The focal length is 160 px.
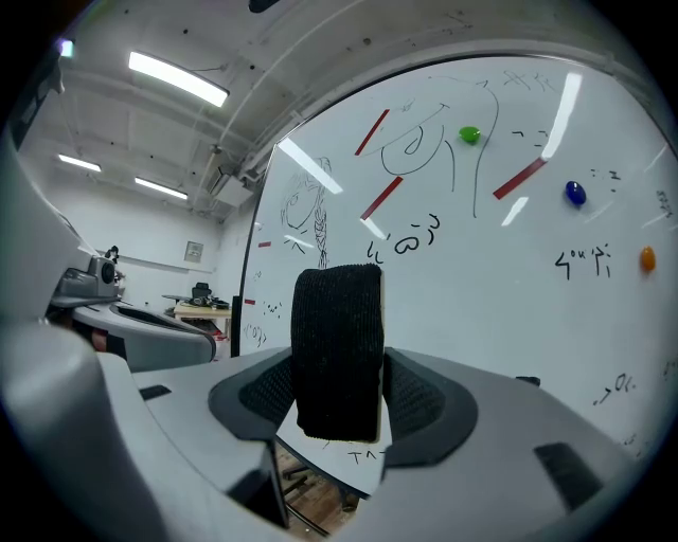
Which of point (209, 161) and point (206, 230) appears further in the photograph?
point (206, 230)

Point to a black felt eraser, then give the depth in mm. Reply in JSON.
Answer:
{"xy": [337, 353], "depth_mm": 89}

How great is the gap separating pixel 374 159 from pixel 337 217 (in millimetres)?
116

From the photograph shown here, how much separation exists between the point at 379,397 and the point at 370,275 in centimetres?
8.0

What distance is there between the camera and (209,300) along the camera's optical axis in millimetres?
2383

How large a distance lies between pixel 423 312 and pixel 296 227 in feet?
0.886

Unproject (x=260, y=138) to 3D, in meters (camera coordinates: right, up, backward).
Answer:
(-1.264, 2.072, -1.926)

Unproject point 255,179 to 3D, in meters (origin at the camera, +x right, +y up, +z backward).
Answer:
(-1.412, 1.511, -2.272)

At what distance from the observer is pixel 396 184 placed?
0.653 ft

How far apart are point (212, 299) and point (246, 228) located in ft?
5.248

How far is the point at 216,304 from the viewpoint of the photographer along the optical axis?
229.1cm

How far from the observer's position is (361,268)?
0.326ft

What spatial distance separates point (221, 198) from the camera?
2.904m

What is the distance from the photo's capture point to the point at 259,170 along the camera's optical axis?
208.1cm

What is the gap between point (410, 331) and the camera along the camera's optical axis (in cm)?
16.0

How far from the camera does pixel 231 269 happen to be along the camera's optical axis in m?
3.250

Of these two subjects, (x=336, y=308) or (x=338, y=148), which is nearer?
(x=336, y=308)
